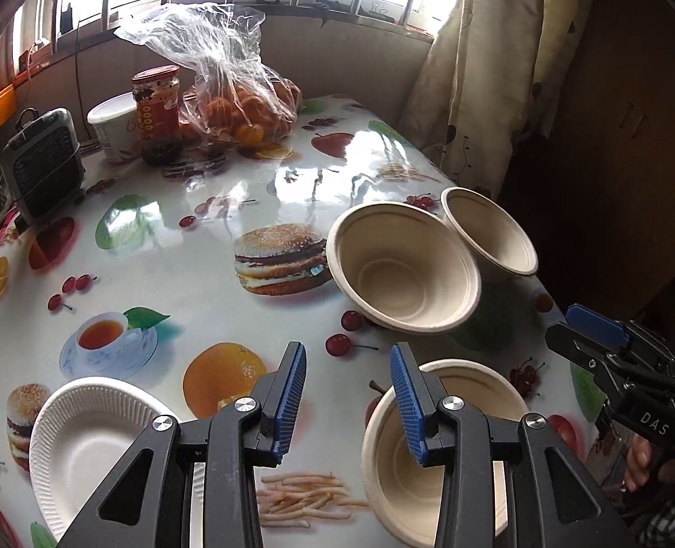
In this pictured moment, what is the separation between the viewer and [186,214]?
0.890 feet

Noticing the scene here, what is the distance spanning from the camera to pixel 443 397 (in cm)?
8.0

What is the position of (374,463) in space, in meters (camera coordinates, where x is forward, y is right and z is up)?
(0.128, 0.020, -0.103)

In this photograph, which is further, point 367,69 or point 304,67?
point 367,69

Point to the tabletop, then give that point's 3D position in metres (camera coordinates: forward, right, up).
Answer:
(201, 255), at (0.243, -0.128, 0.018)

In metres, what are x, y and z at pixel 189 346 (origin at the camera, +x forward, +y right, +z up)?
(0.190, -0.114, -0.055)

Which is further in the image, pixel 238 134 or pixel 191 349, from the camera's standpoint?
pixel 238 134

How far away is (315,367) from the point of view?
0.202 metres

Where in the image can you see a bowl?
(406, 484)

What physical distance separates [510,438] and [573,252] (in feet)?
3.170

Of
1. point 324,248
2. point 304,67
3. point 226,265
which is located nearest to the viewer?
point 226,265

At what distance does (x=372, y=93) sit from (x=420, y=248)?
57.3 centimetres

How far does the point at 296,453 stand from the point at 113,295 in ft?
0.676

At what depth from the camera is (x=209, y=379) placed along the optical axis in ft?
0.588

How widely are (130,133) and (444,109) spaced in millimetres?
695

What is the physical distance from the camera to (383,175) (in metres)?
0.377

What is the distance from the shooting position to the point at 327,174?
1.178 ft

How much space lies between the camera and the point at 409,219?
0.850 feet

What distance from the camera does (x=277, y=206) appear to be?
0.995 ft
